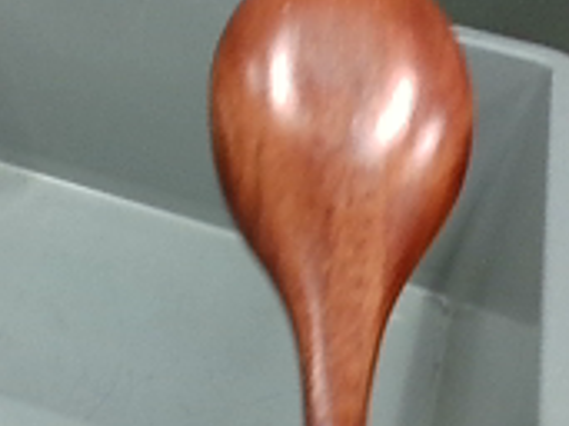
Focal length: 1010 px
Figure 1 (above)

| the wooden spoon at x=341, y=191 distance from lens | 5.9 inches |
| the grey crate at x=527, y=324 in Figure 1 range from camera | 10.7 inches |
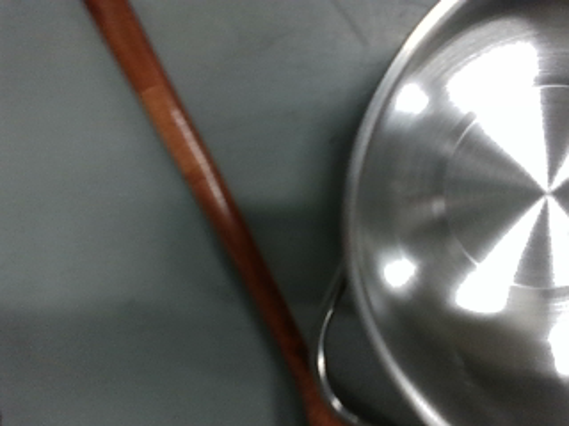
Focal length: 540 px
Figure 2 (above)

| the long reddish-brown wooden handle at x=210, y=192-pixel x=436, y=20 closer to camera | Pixel x=436, y=20 |
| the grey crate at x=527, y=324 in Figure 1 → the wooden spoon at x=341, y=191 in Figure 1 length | 5.5 inches |
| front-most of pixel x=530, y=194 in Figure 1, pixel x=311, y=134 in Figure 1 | Pixel x=311, y=134 in Figure 1 |
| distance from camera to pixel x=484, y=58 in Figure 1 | 16.3 inches |
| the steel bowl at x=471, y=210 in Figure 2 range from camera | 6.5 inches |
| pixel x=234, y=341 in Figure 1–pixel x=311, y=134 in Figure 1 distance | 10.4 inches |
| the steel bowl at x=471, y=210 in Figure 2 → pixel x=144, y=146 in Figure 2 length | 4.1 inches |
